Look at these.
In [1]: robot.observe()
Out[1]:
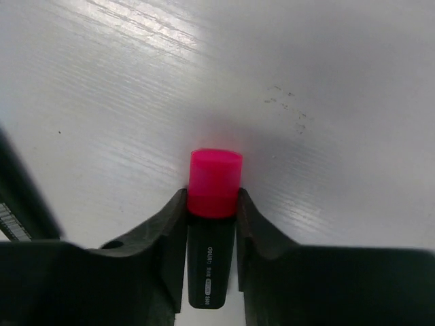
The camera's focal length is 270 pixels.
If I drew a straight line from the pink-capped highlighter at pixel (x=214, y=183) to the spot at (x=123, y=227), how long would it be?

Going straight from the pink-capped highlighter at pixel (x=214, y=183) to the spot at (x=123, y=227) covers 7.0 cm.

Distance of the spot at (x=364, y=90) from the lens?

The spot at (x=364, y=90) appears at a camera distance of 12.7 cm.

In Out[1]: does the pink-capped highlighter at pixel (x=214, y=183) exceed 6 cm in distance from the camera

Yes.

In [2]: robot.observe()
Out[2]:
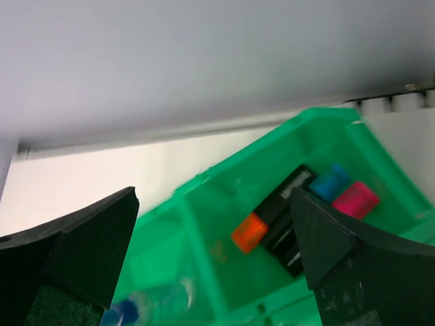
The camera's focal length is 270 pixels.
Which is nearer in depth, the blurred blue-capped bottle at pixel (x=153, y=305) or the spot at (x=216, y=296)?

In the depth comparison of the blurred blue-capped bottle at pixel (x=153, y=305) and the spot at (x=216, y=296), the closer one is the spot at (x=216, y=296).

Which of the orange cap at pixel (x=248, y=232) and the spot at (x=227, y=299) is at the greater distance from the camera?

From the camera's viewpoint, the farther of the orange cap at pixel (x=248, y=232) and the spot at (x=227, y=299) is the orange cap at pixel (x=248, y=232).

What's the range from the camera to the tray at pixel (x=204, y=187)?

The tray at pixel (x=204, y=187) appears at a camera distance of 24.0 cm.

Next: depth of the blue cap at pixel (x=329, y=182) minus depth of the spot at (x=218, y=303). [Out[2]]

The extra depth of the blue cap at pixel (x=329, y=182) over the spot at (x=218, y=303) is 5.2 cm.

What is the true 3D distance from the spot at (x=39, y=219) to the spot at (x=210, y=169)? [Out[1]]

The spot at (x=39, y=219) and the spot at (x=210, y=169) sit about 10.4 cm from each other.

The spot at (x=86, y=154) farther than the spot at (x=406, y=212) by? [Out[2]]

Behind the spot at (x=406, y=212), at a greater camera distance, sits the spot at (x=86, y=154), by 24.5 cm.

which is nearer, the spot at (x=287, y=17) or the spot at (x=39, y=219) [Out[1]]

Checking the spot at (x=287, y=17) against the spot at (x=39, y=219), the one with less depth is the spot at (x=287, y=17).

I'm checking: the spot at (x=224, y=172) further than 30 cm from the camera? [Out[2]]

No.

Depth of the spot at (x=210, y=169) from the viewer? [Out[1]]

The distance from the camera to the spot at (x=210, y=169) is 12.6 cm.

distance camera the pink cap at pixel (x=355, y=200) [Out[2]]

Measured from the camera, the pink cap at pixel (x=355, y=200) is 23.2 cm away.

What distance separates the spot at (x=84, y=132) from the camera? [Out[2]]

The spot at (x=84, y=132) appears at a camera distance of 48.3 cm.

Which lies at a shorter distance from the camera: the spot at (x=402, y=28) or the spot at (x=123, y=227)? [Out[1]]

For the spot at (x=402, y=28) versus the spot at (x=123, y=227), closer to the camera is the spot at (x=402, y=28).

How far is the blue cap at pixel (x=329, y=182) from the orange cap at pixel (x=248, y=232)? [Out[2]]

Measured in 3D, the distance from the blue cap at pixel (x=329, y=182) to the orange cap at pixel (x=248, y=232) is 9.1 cm.

